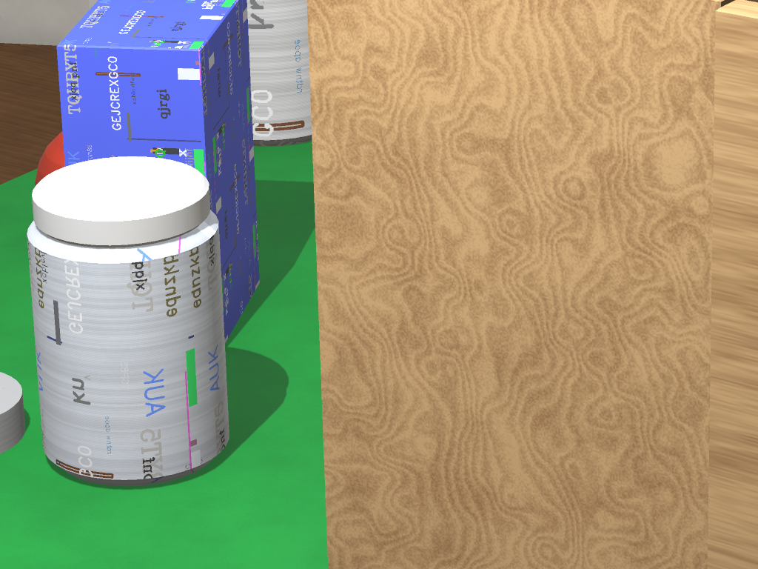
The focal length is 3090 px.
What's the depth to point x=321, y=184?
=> 118.1 centimetres.
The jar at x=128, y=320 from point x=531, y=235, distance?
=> 26.5 centimetres.
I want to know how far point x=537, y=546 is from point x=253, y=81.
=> 63.4 centimetres.
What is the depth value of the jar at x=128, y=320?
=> 133.3 centimetres.
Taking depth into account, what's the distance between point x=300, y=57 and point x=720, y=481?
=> 70.0 centimetres.
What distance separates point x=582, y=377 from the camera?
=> 113.6 centimetres.
